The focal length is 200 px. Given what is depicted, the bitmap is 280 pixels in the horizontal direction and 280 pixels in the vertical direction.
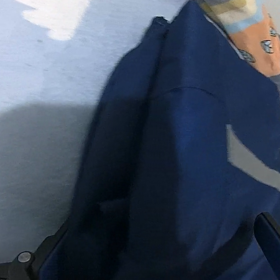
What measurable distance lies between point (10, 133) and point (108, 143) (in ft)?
0.21

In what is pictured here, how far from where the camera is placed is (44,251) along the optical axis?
0.231 feet

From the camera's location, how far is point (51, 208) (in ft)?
0.35

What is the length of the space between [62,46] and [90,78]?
3.9 cm

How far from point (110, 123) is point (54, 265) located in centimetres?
8.5

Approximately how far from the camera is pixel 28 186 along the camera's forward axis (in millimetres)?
101

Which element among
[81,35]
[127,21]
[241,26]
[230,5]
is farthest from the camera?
[241,26]

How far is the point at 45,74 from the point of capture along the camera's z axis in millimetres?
128

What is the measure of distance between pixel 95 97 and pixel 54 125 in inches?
1.63

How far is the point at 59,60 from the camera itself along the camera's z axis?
5.43 inches

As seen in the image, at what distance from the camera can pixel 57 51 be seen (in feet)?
0.46

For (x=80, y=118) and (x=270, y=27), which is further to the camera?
(x=270, y=27)

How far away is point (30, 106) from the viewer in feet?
0.38

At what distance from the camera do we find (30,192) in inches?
3.96

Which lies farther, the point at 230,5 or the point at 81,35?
the point at 230,5

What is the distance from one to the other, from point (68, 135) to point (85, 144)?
0.01 m

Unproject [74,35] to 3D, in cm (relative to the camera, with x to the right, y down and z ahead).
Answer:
(-6.1, -9.3, 15.2)

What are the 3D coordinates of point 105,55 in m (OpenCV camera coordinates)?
(-0.033, -0.077, 0.167)

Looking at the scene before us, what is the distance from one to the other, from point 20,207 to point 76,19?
16.5 cm

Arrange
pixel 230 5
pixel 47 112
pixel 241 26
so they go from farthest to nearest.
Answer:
pixel 241 26
pixel 230 5
pixel 47 112

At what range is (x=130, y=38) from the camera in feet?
0.64

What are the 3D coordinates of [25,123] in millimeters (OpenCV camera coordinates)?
(-74, -12, 111)

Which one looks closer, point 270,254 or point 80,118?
point 270,254
